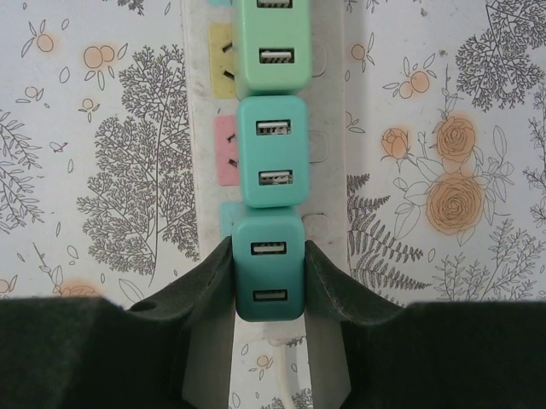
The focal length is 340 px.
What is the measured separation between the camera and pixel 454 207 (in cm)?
21.6

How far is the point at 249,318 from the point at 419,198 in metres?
0.142

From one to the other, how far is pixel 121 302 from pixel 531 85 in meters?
0.287

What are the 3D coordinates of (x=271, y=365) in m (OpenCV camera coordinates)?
(-0.002, 0.105, 0.217)

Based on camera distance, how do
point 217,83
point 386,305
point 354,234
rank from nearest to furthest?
point 386,305, point 217,83, point 354,234

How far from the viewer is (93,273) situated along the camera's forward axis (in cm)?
19.5

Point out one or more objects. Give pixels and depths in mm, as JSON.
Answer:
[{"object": "mint-green plug", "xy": [271, 153], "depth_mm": 119}, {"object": "teal plug", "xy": [270, 273], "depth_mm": 121}]

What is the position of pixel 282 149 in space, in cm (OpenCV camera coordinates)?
(0.3, -1.9, 11.9)

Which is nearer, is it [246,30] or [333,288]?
[333,288]

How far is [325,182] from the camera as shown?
171 millimetres

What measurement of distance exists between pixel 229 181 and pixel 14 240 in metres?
0.132

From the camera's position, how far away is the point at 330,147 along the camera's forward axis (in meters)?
0.169

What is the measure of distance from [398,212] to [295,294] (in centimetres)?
11.7

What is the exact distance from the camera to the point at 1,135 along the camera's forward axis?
0.178 m

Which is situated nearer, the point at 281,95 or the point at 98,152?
the point at 281,95

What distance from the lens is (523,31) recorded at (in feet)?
0.669

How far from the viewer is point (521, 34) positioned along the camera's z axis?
0.669 ft

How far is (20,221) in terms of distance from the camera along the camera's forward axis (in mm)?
186
